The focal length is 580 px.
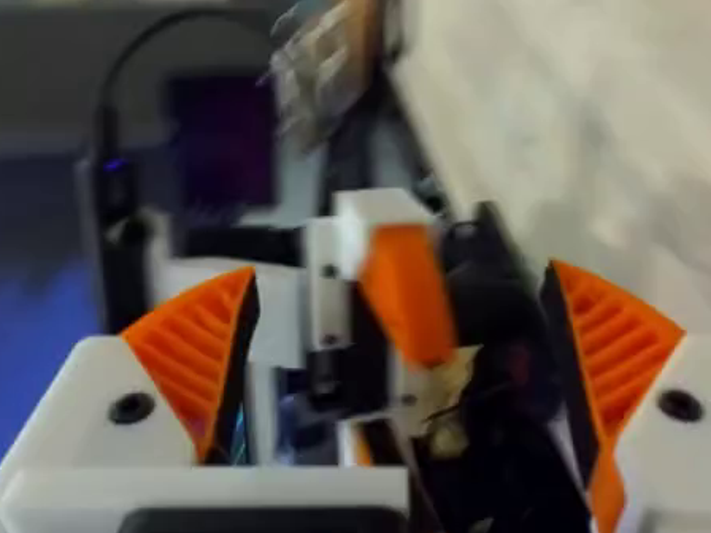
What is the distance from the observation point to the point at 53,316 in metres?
2.712

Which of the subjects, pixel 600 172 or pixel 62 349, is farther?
pixel 62 349

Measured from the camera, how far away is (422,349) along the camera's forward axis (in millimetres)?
213

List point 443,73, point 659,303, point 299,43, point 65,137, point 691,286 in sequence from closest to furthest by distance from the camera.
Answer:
point 691,286, point 659,303, point 443,73, point 299,43, point 65,137

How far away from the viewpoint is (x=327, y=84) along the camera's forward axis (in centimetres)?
133.0

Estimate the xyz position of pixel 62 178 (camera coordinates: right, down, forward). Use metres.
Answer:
(-1.456, -0.442, 2.977)

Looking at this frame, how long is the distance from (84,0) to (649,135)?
282.0 cm

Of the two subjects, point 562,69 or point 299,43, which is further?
point 299,43

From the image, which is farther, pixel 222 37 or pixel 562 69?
pixel 222 37

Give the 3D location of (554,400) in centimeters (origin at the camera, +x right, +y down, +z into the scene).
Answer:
(15.1, 10.1, 43.3)

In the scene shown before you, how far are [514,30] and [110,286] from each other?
358mm

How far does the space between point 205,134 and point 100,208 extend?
4.987 ft

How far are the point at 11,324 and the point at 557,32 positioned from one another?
9.332 ft

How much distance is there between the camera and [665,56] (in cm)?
30.1

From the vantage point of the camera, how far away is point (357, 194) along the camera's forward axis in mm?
283

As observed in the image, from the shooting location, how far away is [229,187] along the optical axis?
1.955 meters

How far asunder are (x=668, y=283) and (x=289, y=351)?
0.711 ft

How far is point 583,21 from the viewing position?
1.215 ft

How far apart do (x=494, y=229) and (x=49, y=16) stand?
2701mm

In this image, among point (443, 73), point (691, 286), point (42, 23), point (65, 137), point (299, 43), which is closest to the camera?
point (691, 286)

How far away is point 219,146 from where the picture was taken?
181.2 cm

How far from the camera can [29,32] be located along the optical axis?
100.95 inches

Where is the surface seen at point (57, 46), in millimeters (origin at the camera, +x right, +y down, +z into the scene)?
(-1310, -974, 2619)
